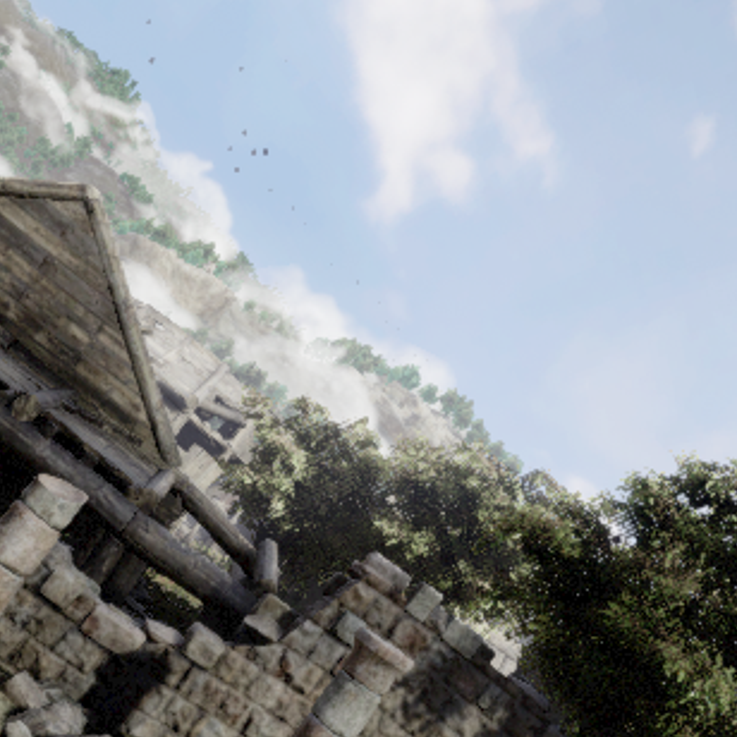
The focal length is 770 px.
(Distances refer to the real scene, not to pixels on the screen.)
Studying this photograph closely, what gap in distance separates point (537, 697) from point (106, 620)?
19.5ft

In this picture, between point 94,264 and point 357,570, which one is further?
point 94,264

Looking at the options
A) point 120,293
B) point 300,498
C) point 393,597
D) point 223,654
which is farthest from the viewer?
point 300,498

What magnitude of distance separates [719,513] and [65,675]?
1019 cm

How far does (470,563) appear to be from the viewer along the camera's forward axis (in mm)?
22724

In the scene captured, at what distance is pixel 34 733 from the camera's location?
703cm

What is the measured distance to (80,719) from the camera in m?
7.95

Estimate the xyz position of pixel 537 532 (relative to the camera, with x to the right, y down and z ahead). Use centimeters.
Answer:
(269, 275, 1263)

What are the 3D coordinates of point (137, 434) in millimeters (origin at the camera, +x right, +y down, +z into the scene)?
(-4281, 1262, 13651)

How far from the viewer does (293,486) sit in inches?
1018

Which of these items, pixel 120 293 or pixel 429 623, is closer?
pixel 429 623

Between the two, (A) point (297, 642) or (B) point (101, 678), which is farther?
(A) point (297, 642)

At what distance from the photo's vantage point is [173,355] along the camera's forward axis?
33213 millimetres

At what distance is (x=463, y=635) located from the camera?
10217 millimetres

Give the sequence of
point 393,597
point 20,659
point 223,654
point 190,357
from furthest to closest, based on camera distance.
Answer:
point 190,357 > point 393,597 > point 223,654 > point 20,659

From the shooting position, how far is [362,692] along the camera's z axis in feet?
23.3

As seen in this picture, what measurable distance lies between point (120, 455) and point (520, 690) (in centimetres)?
721

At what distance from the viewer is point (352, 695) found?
23.2 feet

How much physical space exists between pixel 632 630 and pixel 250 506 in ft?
56.8

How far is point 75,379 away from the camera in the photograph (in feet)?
44.5

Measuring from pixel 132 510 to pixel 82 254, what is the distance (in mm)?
5300

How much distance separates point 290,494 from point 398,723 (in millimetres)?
16608

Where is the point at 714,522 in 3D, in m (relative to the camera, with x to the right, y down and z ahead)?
(5.44, 2.55, 12.66)
